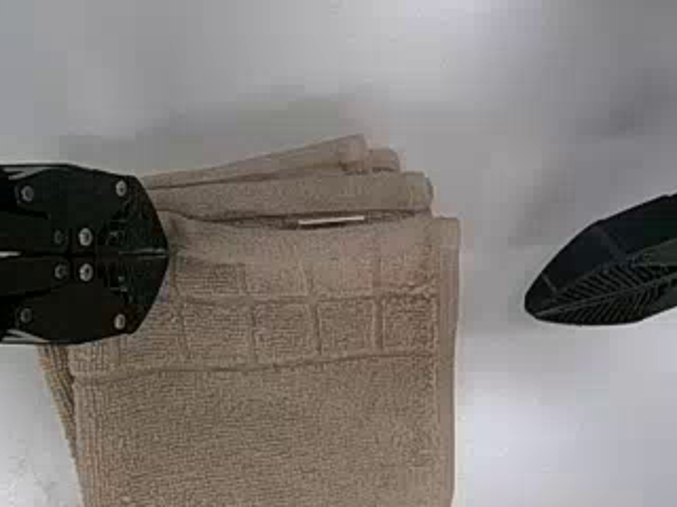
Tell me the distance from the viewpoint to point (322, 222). 22.2cm
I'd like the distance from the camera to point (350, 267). 22.3cm
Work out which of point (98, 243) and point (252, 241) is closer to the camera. Point (98, 243)
